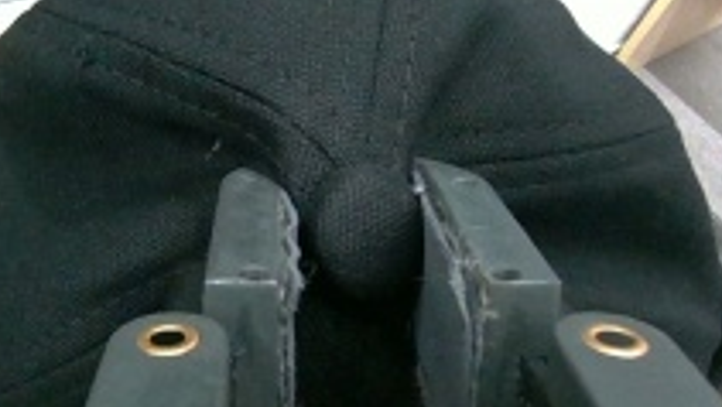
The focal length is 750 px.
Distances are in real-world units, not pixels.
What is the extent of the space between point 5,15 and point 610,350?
0.599 meters

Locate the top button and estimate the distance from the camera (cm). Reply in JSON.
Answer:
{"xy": [361, 230], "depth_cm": 9.6}

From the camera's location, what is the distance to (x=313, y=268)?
0.330 feet

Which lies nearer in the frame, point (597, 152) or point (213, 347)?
point (213, 347)

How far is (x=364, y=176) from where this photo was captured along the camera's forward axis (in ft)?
0.323

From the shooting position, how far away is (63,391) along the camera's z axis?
114 millimetres

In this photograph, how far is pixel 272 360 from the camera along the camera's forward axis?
7.7 cm

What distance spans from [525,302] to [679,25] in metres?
1.767

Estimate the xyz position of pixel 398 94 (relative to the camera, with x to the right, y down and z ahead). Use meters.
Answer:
(0.005, -0.016, 0.111)

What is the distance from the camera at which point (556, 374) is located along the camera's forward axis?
0.233 feet

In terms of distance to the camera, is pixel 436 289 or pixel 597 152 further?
pixel 597 152

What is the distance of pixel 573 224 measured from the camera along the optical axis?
0.402ft

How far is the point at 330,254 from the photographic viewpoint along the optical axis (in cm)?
9.6

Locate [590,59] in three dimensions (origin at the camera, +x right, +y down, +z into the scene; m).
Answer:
(0.040, -0.026, 0.135)

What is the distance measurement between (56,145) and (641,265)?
0.332 ft

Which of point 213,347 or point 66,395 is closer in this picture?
point 213,347

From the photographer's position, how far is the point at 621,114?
128 mm

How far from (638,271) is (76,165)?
0.096 metres
